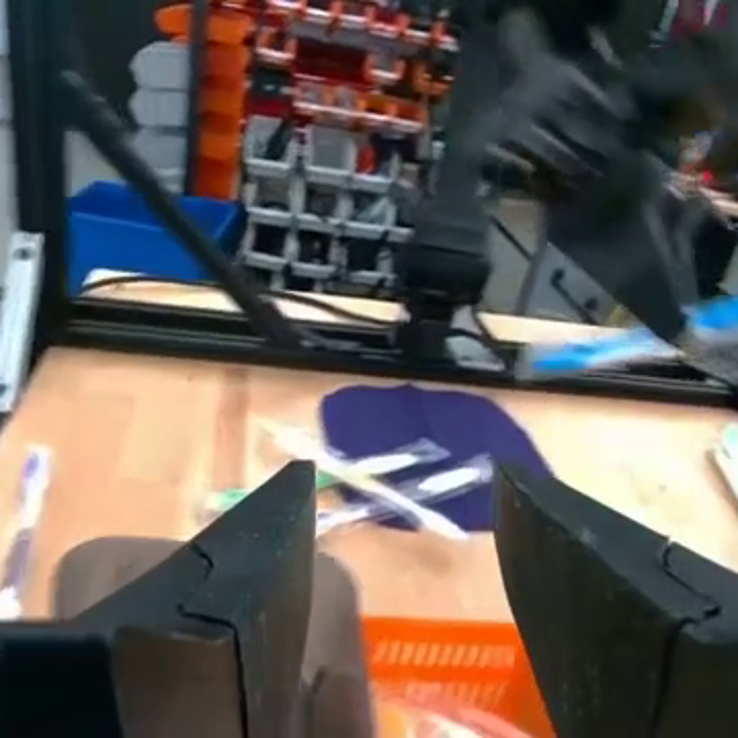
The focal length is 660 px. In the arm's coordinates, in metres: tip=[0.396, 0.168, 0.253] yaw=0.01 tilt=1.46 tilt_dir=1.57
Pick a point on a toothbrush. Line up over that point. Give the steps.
Toothbrush: pixel (9, 601)
Going straight down, the gripper lands: below the image
Error right in the image ≈ -0.169 m
Error up in the image ≈ 0.178 m
Image right, in the arm's axes = (cos(yaw), sin(yaw)) = (cos(0.01), sin(0.01)) = (1.000, 0.010)
Image up, in the arm's axes = (-sin(yaw), cos(yaw)) = (-0.010, 1.000)
Move = error right * image right + error up * image up = -0.169 * (1.000, 0.010) + 0.178 * (-0.010, 1.000) = (-0.171, 0.176) m
Target = tip + move = (0.396, 0.168) + (-0.171, 0.176) = (0.225, 0.344) m
Length of the move = sqrt((-0.171)^2 + 0.176^2) = 0.245 m
Lined up before moving (within 0.02 m)? 0.245 >= 0.02, so no
